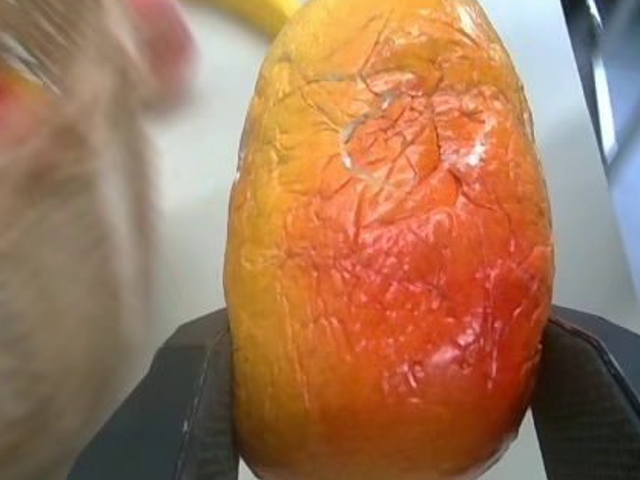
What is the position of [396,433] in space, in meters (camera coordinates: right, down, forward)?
(0.009, 0.024, 0.074)

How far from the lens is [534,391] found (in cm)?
8.8

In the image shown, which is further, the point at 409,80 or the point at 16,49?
the point at 16,49

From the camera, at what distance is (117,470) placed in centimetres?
6.0

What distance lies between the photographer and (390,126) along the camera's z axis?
0.08 m

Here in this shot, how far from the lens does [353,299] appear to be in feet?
0.25

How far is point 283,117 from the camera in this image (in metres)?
0.09

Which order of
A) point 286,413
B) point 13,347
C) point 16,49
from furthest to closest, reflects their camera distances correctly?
point 16,49 > point 13,347 > point 286,413

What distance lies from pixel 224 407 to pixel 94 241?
82mm

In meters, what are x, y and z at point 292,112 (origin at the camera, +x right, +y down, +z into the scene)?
(-0.004, -0.018, 0.088)

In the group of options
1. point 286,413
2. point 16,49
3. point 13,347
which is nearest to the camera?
point 286,413

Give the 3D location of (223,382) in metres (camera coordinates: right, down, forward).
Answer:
(-0.013, 0.019, 0.079)

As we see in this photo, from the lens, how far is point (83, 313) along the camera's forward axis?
0.15m

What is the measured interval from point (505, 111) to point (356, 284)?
35mm

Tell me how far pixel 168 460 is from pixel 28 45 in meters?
0.22

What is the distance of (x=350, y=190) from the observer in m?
0.08

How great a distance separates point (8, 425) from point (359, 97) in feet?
0.41

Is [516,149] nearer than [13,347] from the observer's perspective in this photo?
Yes

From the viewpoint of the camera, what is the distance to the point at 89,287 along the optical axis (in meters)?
0.15

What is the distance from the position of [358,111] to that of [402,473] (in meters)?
0.05

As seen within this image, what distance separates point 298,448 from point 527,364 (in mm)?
33

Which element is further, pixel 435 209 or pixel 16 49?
pixel 16 49

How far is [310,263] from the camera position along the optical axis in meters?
0.08
